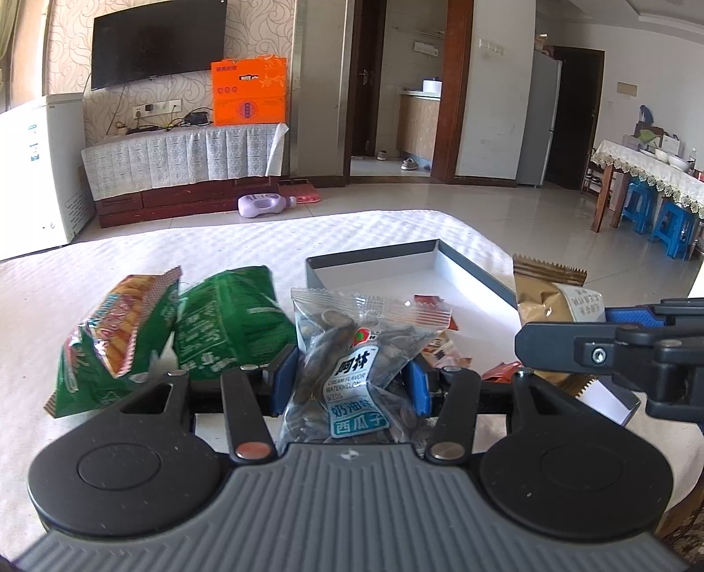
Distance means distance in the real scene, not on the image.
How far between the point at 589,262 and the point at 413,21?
313.3 cm

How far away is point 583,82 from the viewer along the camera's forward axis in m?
2.920

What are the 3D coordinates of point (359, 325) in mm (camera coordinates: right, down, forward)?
(4, 23, 151)

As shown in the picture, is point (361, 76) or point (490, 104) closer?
point (490, 104)

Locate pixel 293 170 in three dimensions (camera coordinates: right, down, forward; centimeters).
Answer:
(-40.9, -72.8, 218.1)

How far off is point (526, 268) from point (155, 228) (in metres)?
1.891

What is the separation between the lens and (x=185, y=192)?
167.3 cm

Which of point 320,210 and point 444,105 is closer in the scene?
point 320,210

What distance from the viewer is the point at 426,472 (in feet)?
0.169

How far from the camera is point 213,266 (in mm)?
389

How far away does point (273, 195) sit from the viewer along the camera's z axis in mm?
1794

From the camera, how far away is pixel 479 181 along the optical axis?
2776 mm

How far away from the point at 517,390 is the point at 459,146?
9.325ft

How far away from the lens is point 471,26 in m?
1.963

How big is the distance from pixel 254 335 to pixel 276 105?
1.688 metres

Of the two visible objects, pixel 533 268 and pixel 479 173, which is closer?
pixel 533 268

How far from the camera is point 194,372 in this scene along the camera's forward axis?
20.3cm
